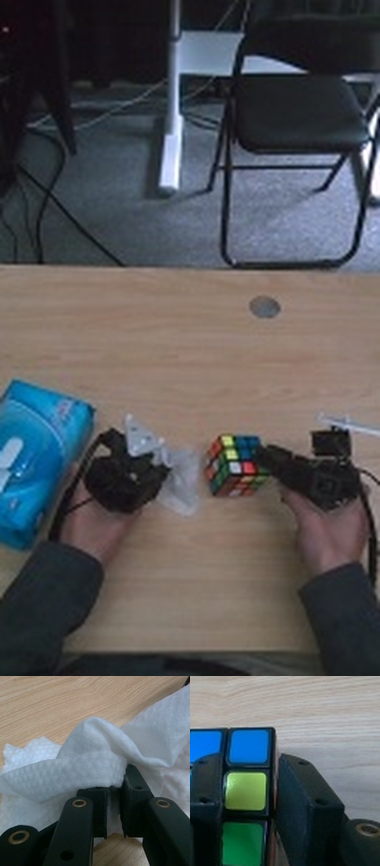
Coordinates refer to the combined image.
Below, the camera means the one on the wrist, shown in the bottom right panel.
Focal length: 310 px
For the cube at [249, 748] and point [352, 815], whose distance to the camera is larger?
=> Point [352, 815]
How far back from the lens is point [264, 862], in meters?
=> 0.087 meters
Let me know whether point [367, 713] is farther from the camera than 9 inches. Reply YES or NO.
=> NO
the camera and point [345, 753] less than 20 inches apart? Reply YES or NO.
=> YES
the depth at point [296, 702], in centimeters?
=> 19.3 centimeters
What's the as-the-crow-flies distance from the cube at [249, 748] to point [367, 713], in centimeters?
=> 9.1 centimeters
